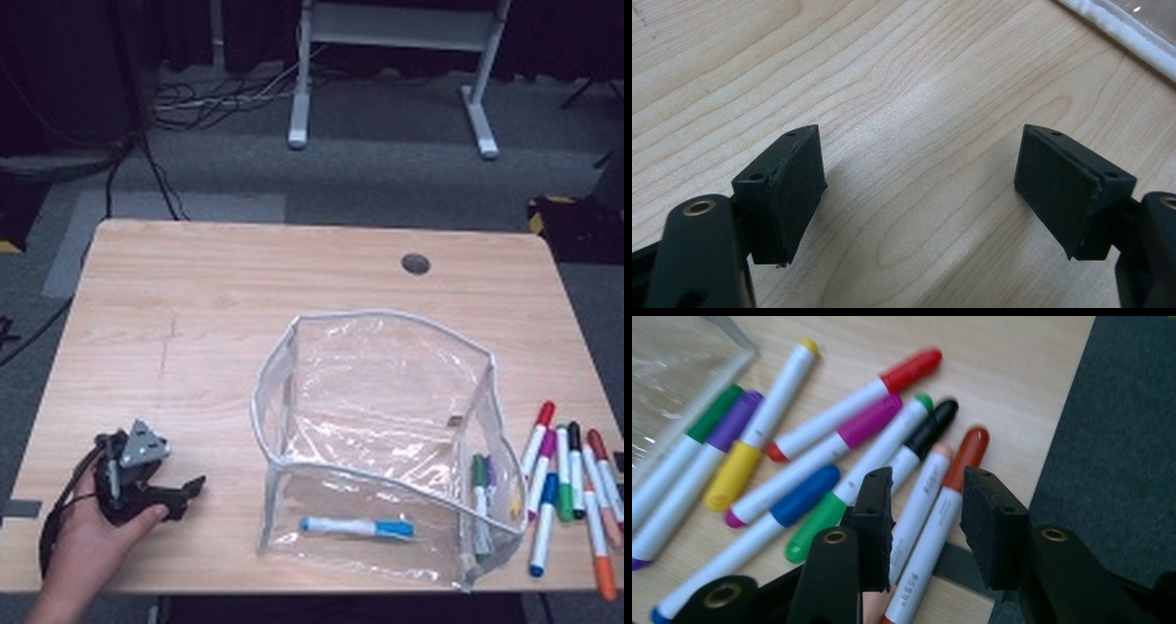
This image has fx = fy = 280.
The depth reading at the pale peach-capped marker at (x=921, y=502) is 6.7 inches.
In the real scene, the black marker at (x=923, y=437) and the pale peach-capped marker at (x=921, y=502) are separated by 1.7 inches, point to point.
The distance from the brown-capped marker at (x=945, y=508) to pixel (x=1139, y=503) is 37.0 inches.
